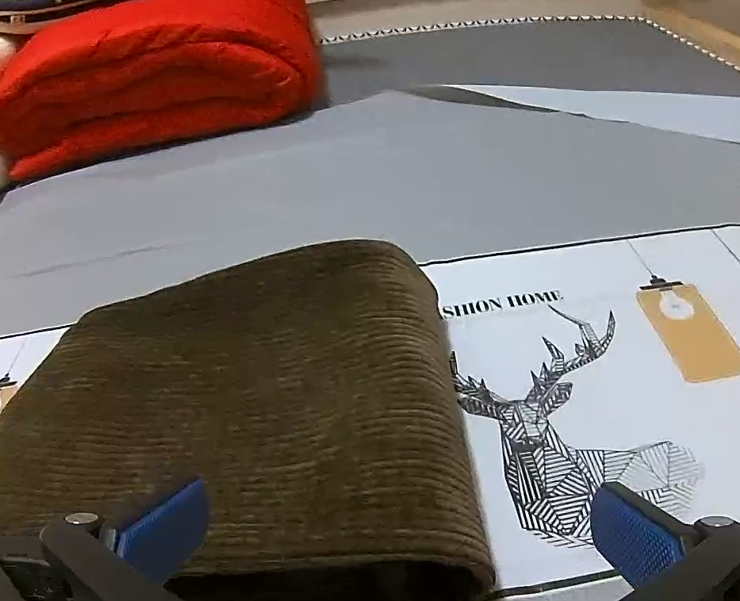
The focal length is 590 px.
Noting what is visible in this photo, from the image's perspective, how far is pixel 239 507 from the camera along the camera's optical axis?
0.896ft

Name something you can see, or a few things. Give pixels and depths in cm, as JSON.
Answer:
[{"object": "pants", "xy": [240, 415], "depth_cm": 33.8}, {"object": "rolled red blanket", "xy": [153, 73], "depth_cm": 81.6}]

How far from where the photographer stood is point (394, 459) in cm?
27.8

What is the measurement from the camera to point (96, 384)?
1.189 ft

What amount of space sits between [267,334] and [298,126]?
0.558 metres

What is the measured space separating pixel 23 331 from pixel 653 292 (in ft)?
1.984

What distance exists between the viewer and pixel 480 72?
3.208 feet

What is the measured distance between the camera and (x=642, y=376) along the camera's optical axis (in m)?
0.378

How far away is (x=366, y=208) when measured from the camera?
62.6cm

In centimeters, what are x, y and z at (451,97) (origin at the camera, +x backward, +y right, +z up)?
(-88.2, 12.4, 31.7)

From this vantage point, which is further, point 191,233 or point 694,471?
point 191,233

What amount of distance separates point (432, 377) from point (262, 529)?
130 millimetres

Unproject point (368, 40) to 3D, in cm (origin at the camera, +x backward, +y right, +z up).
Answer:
(-129.2, -1.0, 60.9)

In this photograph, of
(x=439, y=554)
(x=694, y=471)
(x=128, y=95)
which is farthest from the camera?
(x=128, y=95)

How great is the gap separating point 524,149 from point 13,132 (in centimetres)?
81.9

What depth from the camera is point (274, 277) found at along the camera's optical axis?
41.4 cm

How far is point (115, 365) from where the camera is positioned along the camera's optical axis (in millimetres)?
378

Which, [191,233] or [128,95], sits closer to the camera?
[191,233]
